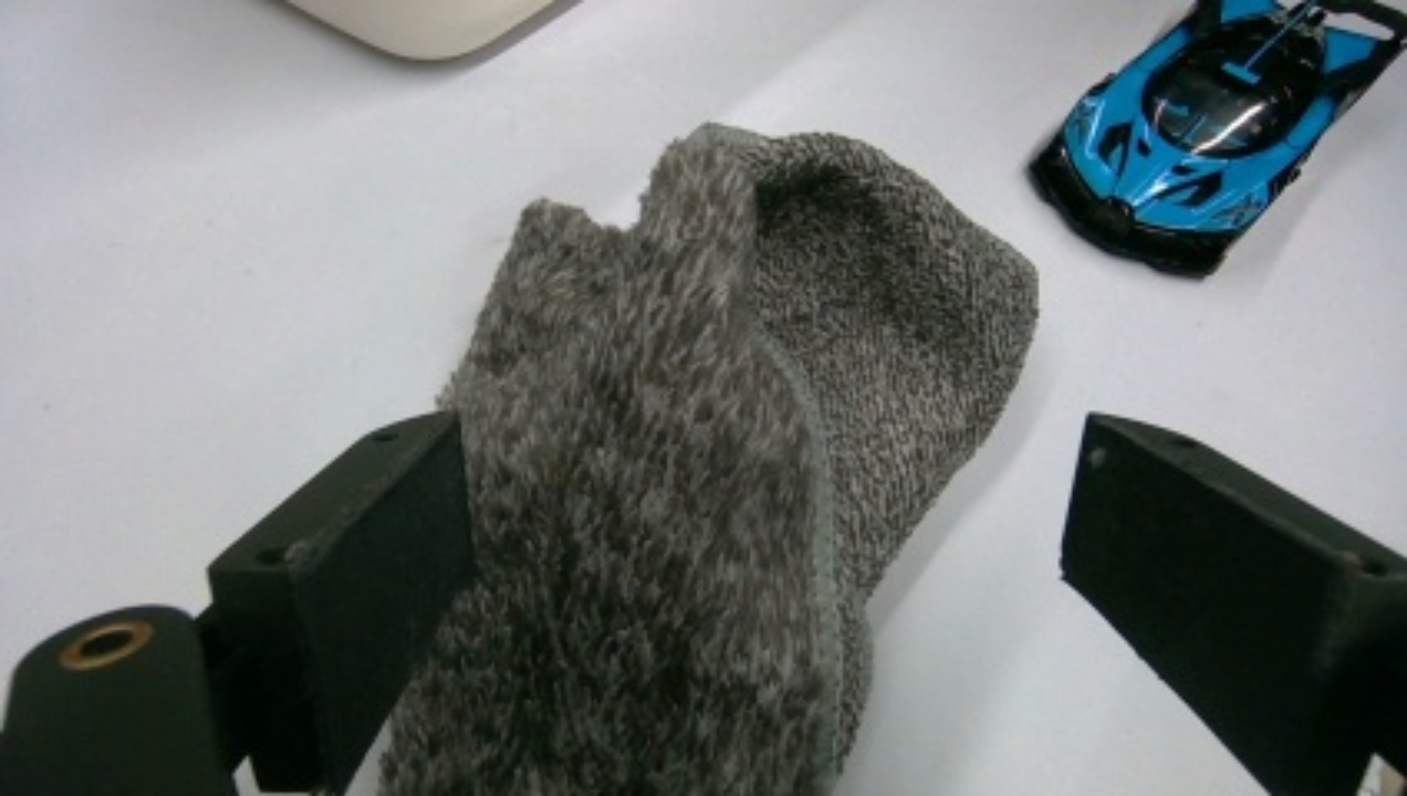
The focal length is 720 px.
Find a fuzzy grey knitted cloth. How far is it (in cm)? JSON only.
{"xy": [735, 379], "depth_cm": 12.4}
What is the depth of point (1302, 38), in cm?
24.4
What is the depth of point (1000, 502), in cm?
18.3
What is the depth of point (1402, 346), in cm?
21.6
